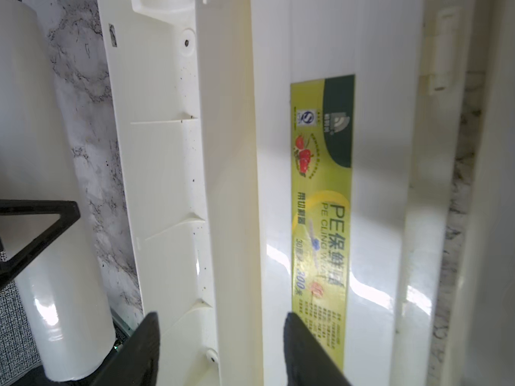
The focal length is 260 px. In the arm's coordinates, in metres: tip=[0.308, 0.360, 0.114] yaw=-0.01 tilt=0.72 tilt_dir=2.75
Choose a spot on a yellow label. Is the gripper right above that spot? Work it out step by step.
Yellow label: at (321, 199)
Going straight down, the gripper lands at: (302, 260)
Offset right in the image ≈ 0.009 m
Offset up in the image ≈ 0.036 m
Image right, in the arm's axes = (cos(yaw), sin(yaw)) = (cos(-0.01), sin(-0.01)) = (1.000, -0.010)
Image up, in the arm's axes = (-sin(yaw), cos(yaw)) = (0.010, 1.000)
Move = offset right × image right + offset up × image up = 0.009 × (1.000, -0.010) + 0.036 × (0.010, 1.000) = (0.009, 0.036) m
New position = tip + move = (0.308, 0.360) + (0.009, 0.036) = (0.317, 0.396) m
Length of the move = √(0.009² + 0.036²) = 0.037 m
Lined up (within 0.02 m)? 0.037 ≥ 0.02, so no
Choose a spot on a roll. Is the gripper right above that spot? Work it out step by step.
Roll: at (23, 160)
Going straight down, the gripper lands at: (302, 260)
Offset right in the image ≈ -0.201 m
Offset up in the image ≈ 0.045 m
Image right, in the arm's axes = (cos(yaw), sin(yaw)) = (cos(-0.01), sin(-0.01)) = (1.000, -0.010)
Image up, in the arm's axes = (-sin(yaw), cos(yaw)) = (0.010, 1.000)
Move = offset right × image right + offset up × image up = -0.201 × (1.000, -0.010) + 0.045 × (0.010, 1.000) = (-0.201, 0.047) m
New position = tip + move = (0.308, 0.360) + (-0.201, 0.047) = (0.107, 0.407) m
Length of the move = √((-0.201)² + 0.047²) = 0.206 m
Lined up (within 0.02 m)? 0.206 ≥ 0.02, so no
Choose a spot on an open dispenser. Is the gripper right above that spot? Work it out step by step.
Open dispenser: at (167, 160)
Going straight down, the gripper lands at: (302, 260)
Offset right in the image ≈ -0.123 m
Offset up in the image ≈ 0.044 m
Image right, in the arm's axes = (cos(yaw), sin(yaw)) = (cos(-0.01), sin(-0.01)) = (1.000, -0.010)
Image up, in the arm's axes = (-sin(yaw), cos(yaw)) = (0.010, 1.000)
Move = offset right × image right + offset up × image up = -0.123 × (1.000, -0.010) + 0.044 × (0.010, 1.000) = (-0.123, 0.045) m
New position = tip + move = (0.308, 0.360) + (-0.123, 0.045) = (0.185, 0.405) m
Length of the move = √((-0.123)² + 0.045²) = 0.131 m
Lined up (within 0.02 m)? 0.131 ≥ 0.02, so no
